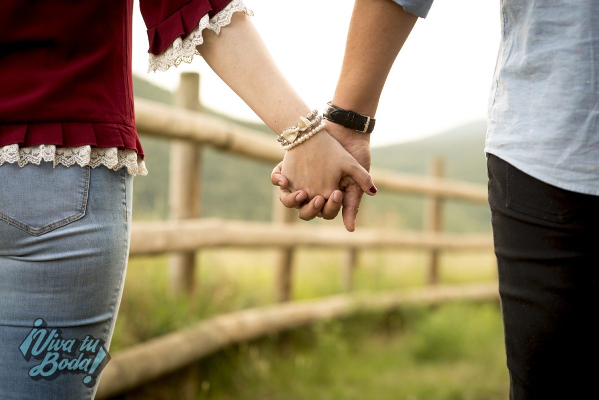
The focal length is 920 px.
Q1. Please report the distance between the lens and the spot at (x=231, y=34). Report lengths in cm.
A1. 102

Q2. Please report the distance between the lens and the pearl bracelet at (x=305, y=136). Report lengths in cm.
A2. 111

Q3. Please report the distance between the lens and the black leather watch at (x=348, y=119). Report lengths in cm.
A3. 114

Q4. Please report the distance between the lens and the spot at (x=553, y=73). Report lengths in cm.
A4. 93

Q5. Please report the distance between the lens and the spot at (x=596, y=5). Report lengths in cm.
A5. 91

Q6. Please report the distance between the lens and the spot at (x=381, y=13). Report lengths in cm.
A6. 105

